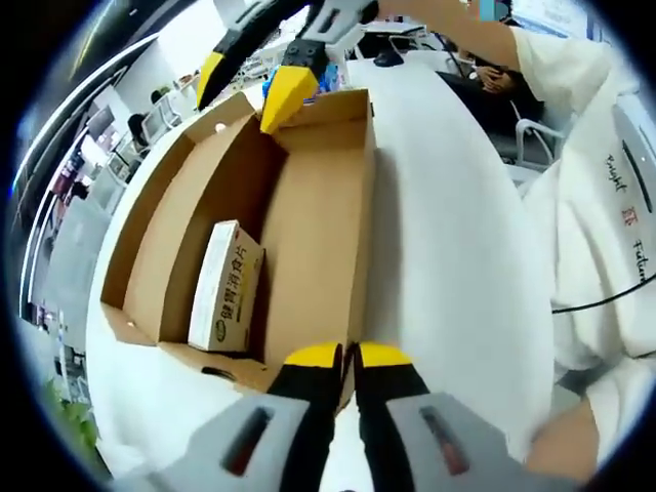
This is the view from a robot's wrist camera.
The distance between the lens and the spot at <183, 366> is 19.2 cm.
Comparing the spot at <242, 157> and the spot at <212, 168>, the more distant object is the spot at <242, 157>.
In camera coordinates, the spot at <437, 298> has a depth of 18.3 cm.
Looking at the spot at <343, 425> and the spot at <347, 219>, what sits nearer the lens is the spot at <343, 425>.
